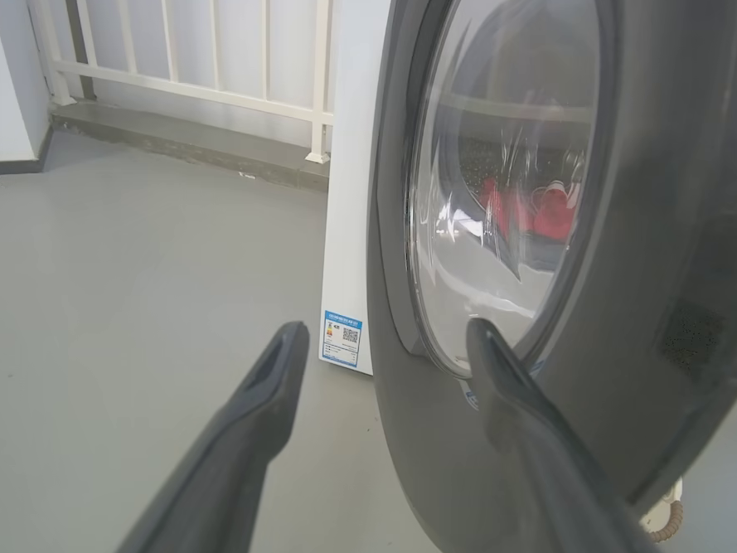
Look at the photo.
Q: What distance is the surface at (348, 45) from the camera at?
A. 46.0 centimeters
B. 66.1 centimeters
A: A
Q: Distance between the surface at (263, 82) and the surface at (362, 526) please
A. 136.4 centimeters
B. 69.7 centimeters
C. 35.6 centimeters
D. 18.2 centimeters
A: A
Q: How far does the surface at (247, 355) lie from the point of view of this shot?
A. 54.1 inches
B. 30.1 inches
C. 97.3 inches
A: B
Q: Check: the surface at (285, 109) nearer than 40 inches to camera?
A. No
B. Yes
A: A
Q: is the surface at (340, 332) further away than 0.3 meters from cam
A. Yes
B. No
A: A
